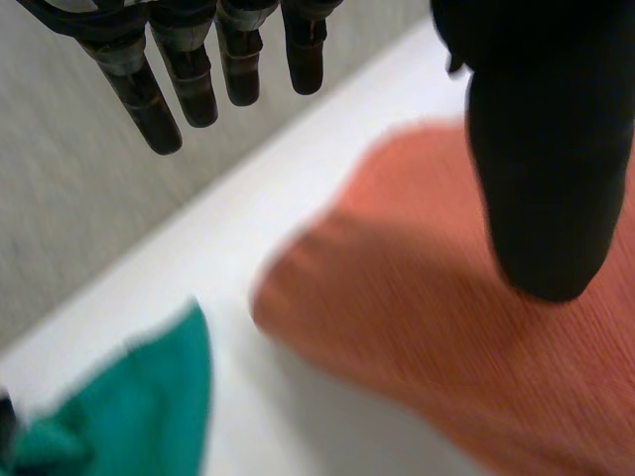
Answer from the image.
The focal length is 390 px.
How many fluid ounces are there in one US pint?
One US pint contains 16 US fluid ounces.

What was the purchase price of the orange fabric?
The photo does not reveal what the orange fabric cost.

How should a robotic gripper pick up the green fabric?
Pinch a raised fold gently, then lift slowly.

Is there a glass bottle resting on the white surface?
No, there is no glass bottle on the white surface.

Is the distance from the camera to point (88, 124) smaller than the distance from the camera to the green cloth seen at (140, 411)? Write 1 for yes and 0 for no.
0

